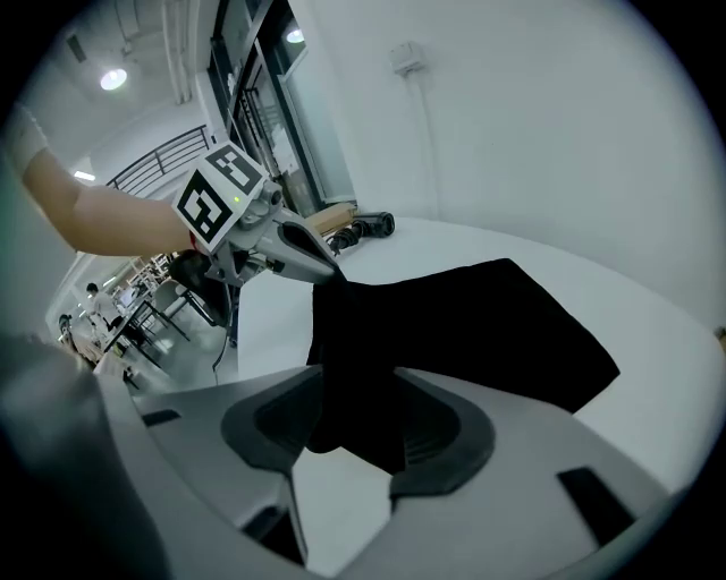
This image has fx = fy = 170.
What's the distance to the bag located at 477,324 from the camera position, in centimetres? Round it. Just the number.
19
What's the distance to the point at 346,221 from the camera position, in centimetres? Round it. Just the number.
72
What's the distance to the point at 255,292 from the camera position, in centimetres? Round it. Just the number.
45
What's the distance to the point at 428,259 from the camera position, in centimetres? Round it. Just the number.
34
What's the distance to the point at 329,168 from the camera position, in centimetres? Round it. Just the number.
125
